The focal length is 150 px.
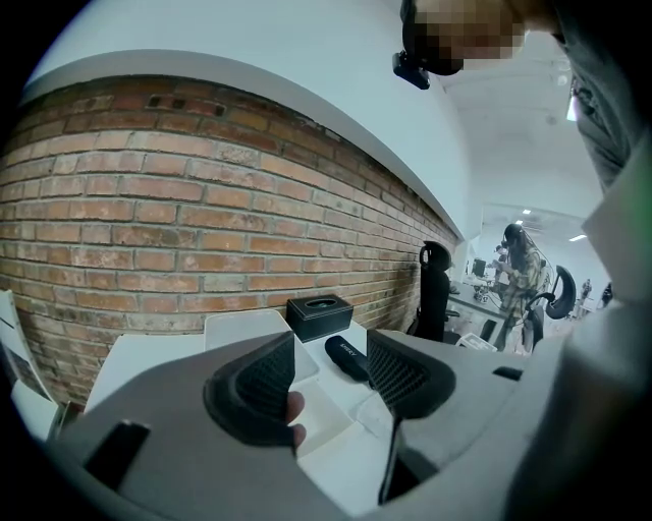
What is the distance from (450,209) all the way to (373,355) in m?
1.473

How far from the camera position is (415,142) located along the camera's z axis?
545 mm

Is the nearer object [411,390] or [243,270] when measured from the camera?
[411,390]

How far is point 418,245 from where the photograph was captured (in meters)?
1.052

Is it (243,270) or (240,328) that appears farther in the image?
(243,270)

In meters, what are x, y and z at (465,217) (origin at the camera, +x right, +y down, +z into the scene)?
(1.825, -0.542, 1.625)

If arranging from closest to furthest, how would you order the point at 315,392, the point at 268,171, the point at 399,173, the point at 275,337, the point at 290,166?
1. the point at 275,337
2. the point at 315,392
3. the point at 268,171
4. the point at 290,166
5. the point at 399,173

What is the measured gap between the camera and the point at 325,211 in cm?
51.5

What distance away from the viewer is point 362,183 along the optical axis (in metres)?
0.590

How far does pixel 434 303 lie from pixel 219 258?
100.4 centimetres

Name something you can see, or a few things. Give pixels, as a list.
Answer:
- white table [139, 355]

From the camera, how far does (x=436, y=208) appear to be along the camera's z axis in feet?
3.164

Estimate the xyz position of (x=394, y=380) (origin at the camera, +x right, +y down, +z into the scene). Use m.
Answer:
(0.035, 0.065, 0.064)

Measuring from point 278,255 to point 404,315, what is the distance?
47.18 inches

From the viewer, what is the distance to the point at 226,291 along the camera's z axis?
37.6cm

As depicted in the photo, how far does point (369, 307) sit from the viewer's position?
0.804 meters

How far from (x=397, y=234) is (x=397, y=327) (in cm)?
80.3

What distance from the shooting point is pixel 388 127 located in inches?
16.67
